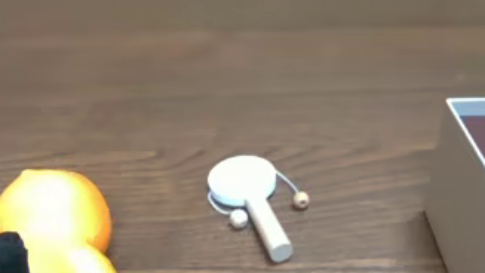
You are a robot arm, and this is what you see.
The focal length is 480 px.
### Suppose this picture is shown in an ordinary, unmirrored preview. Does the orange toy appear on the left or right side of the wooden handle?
Left.

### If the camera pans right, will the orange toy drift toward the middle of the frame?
No.

